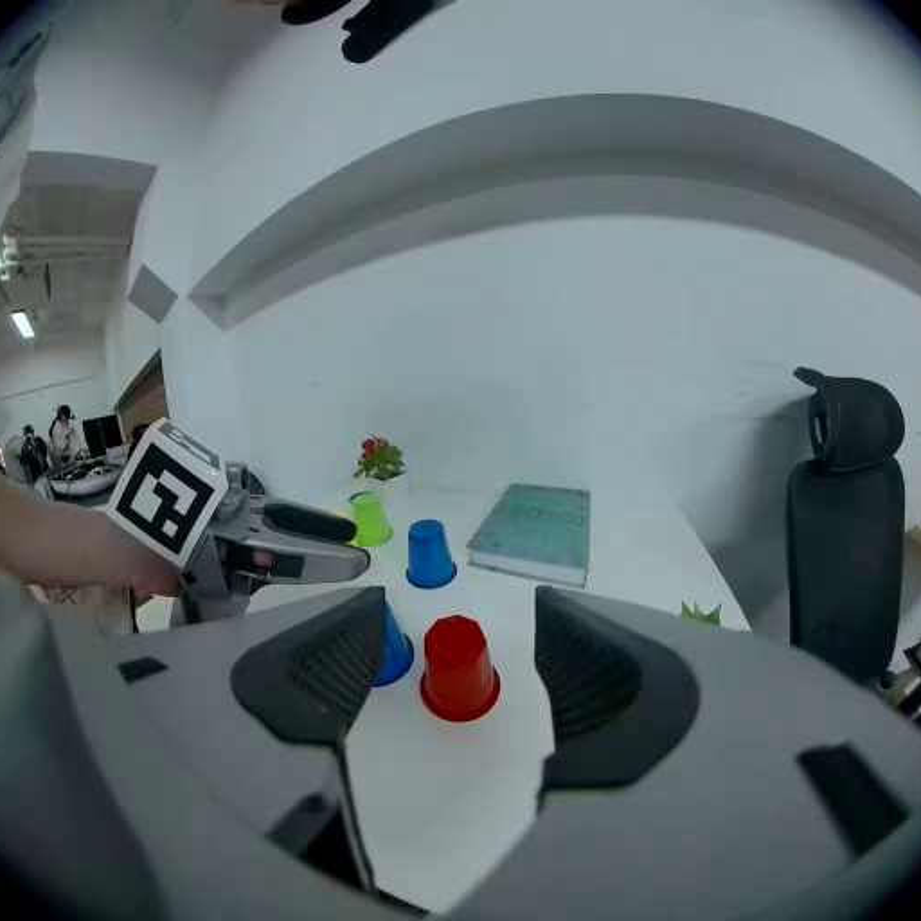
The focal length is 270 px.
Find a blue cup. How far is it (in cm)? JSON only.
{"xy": [429, 558], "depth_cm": 34.2}
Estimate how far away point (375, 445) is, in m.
0.580
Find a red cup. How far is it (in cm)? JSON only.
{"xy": [461, 682], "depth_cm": 17.5}
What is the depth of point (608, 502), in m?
0.524
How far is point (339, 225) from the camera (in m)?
0.557
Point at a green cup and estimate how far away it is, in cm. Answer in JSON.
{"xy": [373, 529], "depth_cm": 44.7}
